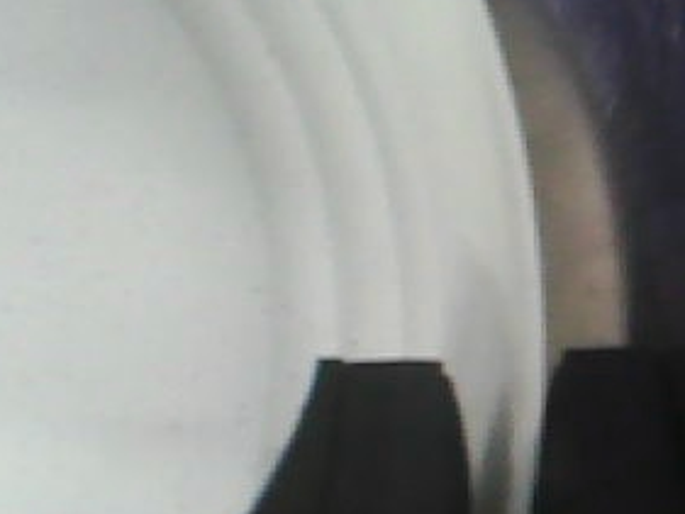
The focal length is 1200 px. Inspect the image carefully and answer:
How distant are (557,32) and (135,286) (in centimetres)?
6.3

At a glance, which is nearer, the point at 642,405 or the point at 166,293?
the point at 642,405

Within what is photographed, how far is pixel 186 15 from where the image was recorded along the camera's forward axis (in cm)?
15.4

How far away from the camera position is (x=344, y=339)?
145 millimetres

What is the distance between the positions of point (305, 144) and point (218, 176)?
15 mm

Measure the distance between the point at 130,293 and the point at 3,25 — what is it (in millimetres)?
40

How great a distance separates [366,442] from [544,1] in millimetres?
74

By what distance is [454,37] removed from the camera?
12.6cm

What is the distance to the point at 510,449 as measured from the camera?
12.1 cm

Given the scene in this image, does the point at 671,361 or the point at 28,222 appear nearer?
the point at 671,361

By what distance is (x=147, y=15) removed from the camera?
0.516 feet

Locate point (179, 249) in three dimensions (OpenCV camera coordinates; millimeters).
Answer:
(-20, -1, 157)

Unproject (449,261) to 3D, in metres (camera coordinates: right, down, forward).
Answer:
(0.012, 0.001, 0.133)

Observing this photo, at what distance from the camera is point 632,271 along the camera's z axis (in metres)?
0.14

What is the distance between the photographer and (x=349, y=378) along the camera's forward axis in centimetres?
10.6

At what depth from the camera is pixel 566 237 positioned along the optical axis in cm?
14.7

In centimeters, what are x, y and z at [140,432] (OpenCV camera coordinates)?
(-2.5, 2.1, 15.9)

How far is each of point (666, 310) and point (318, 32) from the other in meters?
0.05

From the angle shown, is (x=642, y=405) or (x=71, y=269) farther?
(x=71, y=269)

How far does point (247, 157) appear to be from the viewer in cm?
15.2
